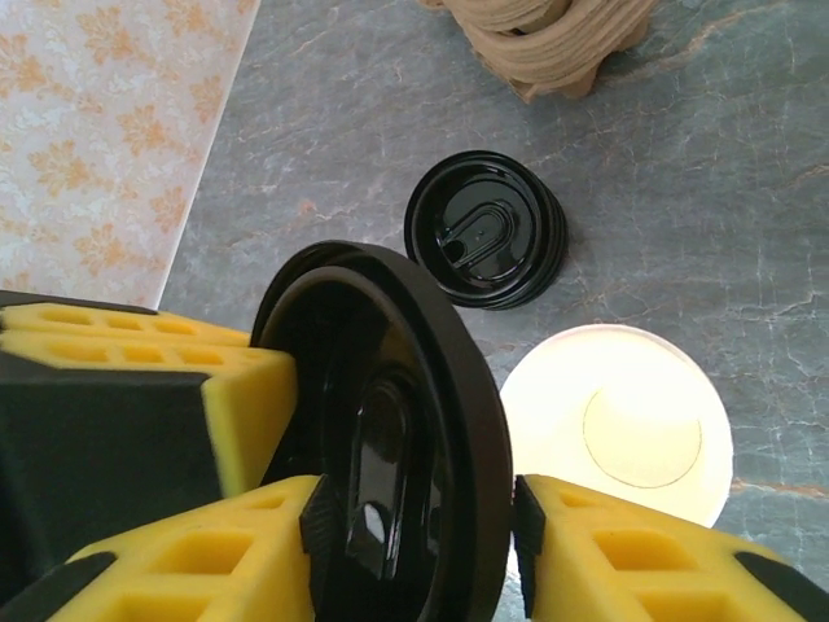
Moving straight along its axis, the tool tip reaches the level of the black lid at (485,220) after 22.7cm.
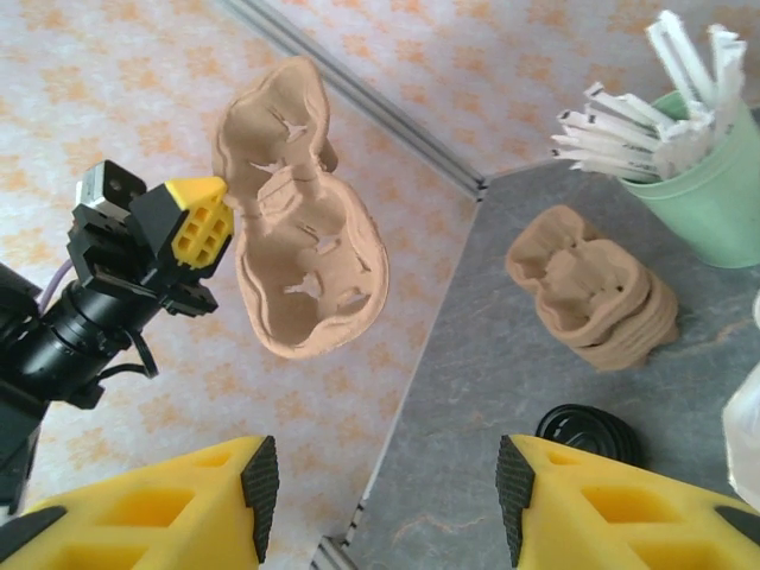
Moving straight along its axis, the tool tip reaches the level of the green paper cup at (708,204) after 32.0cm.
